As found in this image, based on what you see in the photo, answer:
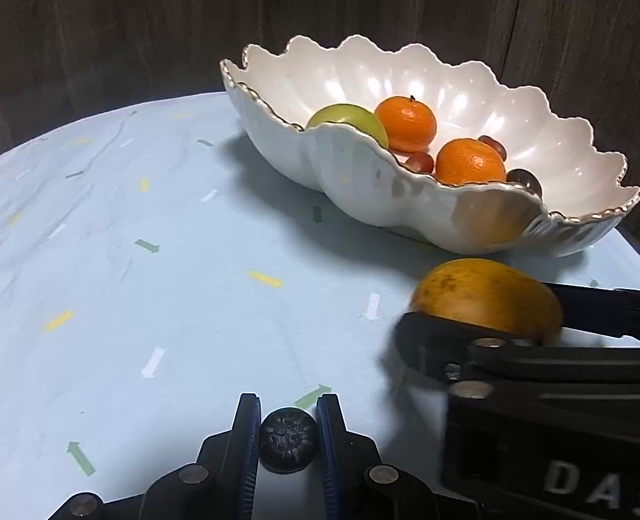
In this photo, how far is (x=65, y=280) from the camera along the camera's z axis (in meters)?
0.15

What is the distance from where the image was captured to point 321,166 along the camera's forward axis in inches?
5.97

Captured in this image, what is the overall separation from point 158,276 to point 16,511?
0.12m

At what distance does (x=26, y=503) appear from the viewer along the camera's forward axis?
0.253ft

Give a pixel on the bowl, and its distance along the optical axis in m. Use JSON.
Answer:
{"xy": [351, 167], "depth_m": 0.140}

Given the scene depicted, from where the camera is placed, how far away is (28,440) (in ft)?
0.31

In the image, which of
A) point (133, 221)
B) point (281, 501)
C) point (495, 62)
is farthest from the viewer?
point (495, 62)

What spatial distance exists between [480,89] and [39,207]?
0.38 m

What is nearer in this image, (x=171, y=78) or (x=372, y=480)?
(x=372, y=480)

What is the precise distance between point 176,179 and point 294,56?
153mm

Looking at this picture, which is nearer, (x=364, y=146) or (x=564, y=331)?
(x=364, y=146)

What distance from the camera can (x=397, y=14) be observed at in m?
0.40

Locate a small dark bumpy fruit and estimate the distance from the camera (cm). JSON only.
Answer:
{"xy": [287, 441], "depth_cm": 10.3}

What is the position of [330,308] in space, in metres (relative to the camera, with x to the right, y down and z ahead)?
(0.005, 0.021, 0.160)

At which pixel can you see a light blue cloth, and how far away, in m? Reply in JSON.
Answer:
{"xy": [82, 292], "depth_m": 0.150}

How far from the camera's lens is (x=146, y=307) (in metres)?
0.15

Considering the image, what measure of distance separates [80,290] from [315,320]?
0.372ft

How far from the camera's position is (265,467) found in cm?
10.5

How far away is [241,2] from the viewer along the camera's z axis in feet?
1.55

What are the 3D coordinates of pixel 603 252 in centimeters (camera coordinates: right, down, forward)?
(21.2, -1.5, 21.7)
